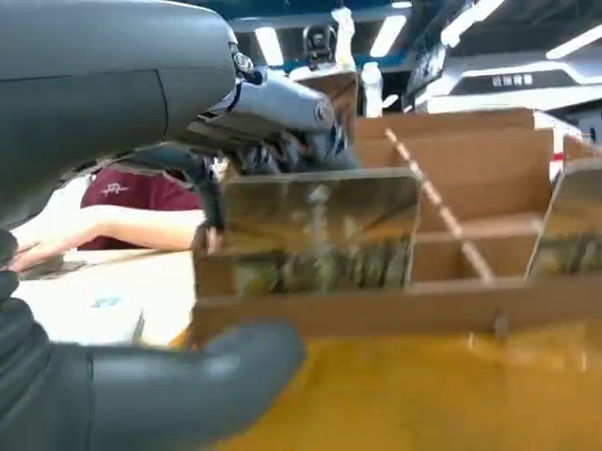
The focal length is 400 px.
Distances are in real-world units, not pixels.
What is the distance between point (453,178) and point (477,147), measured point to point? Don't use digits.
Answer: Twenty-five millimetres
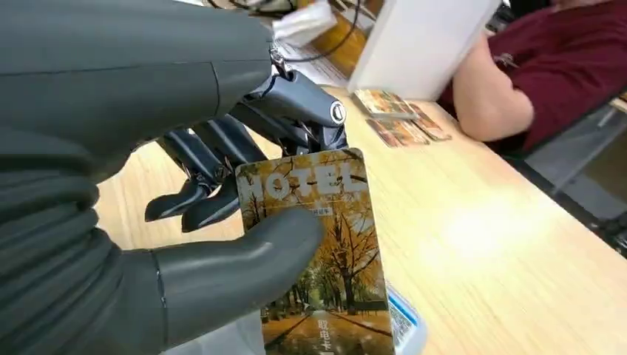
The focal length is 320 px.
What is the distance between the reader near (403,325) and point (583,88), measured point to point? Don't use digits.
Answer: Four hundred eighty millimetres
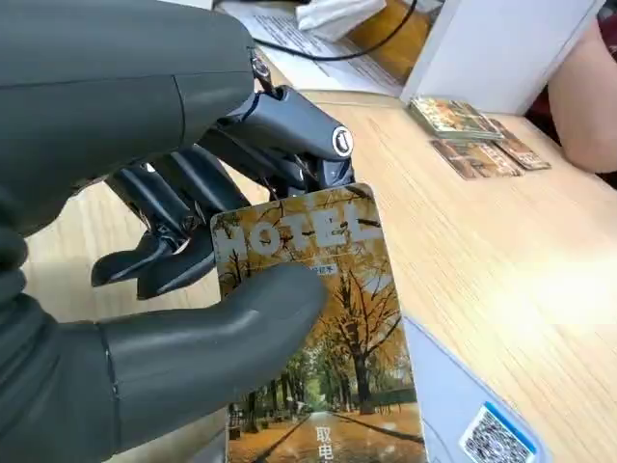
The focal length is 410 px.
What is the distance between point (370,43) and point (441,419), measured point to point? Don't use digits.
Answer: Three hundred ninety-two millimetres
